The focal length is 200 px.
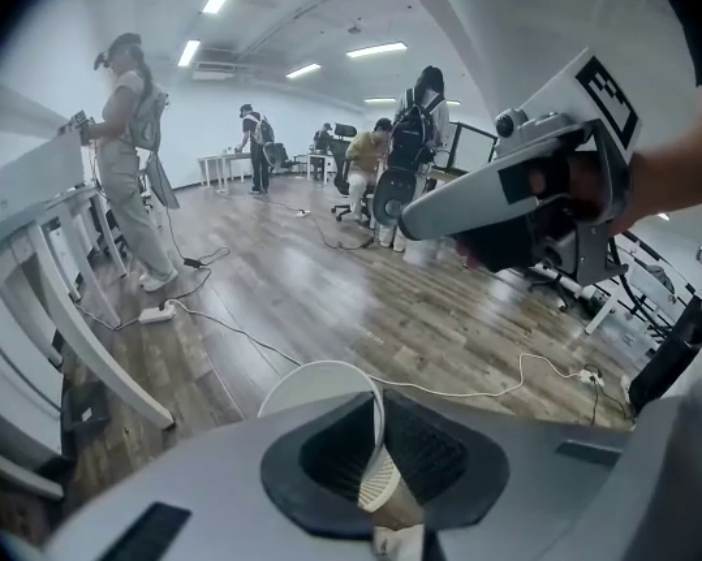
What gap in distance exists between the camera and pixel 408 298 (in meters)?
1.221

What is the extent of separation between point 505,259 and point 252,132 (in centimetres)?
430.1

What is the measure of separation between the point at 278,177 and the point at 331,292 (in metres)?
5.551

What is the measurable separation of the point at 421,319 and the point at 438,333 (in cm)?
13.0

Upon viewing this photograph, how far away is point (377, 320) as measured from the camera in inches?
41.00

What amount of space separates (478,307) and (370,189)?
1.682 metres

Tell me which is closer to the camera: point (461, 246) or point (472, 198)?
point (472, 198)

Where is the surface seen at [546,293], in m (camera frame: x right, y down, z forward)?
(1.965, 0.098, 1.441)

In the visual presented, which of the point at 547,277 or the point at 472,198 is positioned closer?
the point at 472,198

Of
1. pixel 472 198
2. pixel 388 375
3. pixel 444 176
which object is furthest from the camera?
pixel 444 176

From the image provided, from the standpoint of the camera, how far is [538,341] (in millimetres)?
934

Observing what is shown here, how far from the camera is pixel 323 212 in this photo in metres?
2.594

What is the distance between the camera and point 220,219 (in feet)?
7.370

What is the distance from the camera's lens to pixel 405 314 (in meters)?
1.102

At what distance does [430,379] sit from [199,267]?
1690 mm

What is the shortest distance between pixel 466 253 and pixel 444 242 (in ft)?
7.563

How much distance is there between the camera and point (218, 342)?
824 millimetres

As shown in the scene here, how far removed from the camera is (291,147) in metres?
4.710

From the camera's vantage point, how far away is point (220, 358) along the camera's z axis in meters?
0.758

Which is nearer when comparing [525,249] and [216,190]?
[525,249]

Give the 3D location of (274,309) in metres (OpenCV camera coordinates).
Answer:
(-0.423, 0.153, 1.051)

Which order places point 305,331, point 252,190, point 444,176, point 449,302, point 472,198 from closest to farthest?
point 472,198 → point 305,331 → point 449,302 → point 444,176 → point 252,190

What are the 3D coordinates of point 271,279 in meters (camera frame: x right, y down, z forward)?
(-0.526, -0.012, 1.279)
